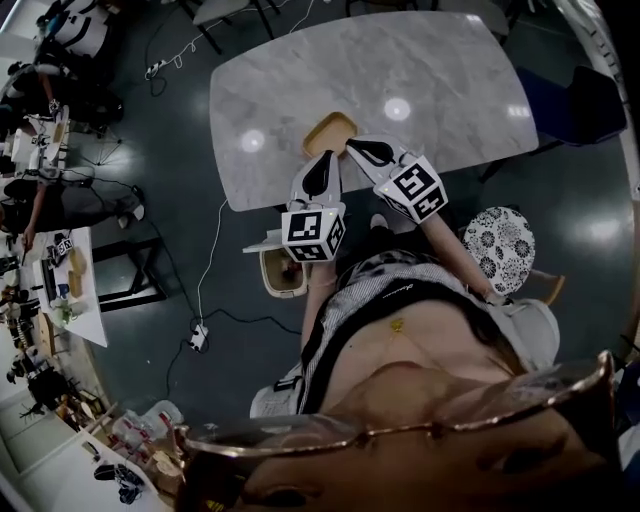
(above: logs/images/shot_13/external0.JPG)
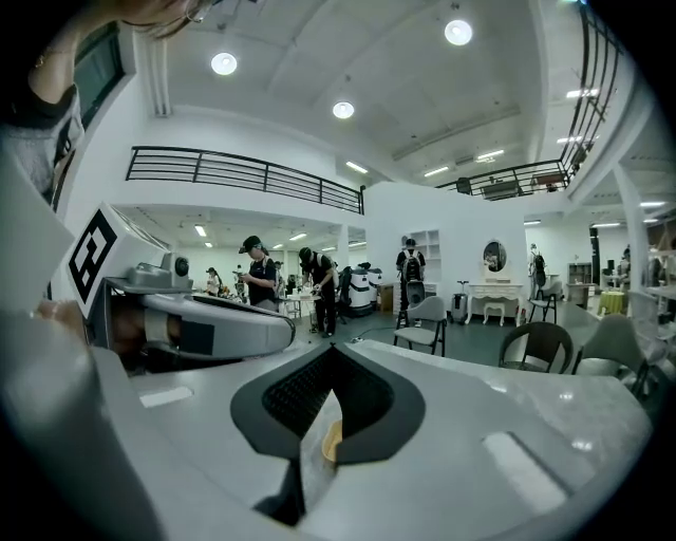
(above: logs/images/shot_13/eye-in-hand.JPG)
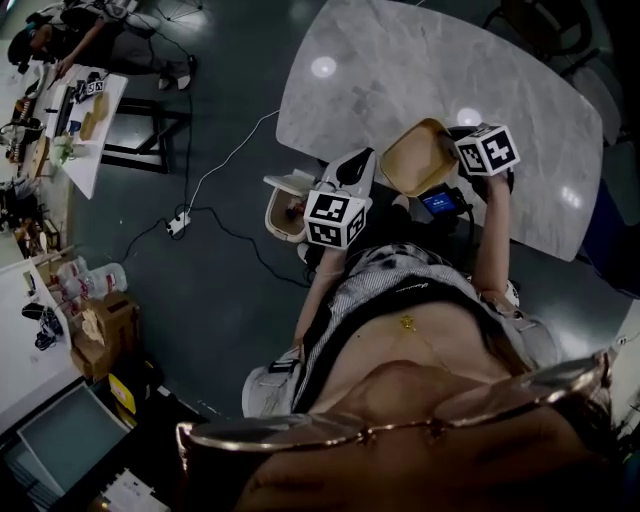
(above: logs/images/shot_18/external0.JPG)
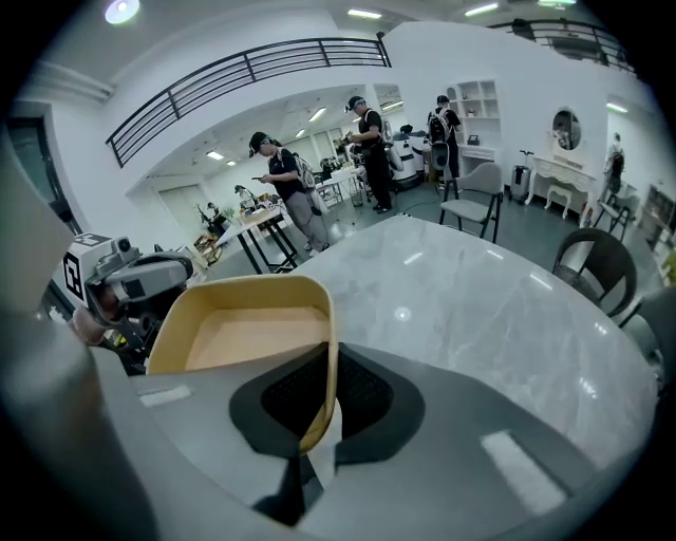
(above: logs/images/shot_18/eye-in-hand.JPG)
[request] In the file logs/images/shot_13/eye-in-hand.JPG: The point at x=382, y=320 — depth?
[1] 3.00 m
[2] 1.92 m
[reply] [1] 3.00 m
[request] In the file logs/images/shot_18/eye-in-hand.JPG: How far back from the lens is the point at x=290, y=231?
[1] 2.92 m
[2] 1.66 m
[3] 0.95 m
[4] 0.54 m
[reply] [1] 2.92 m
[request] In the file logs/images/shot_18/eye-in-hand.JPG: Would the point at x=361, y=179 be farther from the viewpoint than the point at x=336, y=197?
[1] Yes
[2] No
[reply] [2] No
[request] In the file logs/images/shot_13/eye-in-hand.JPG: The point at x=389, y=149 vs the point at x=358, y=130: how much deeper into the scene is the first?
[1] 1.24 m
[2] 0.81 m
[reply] [2] 0.81 m
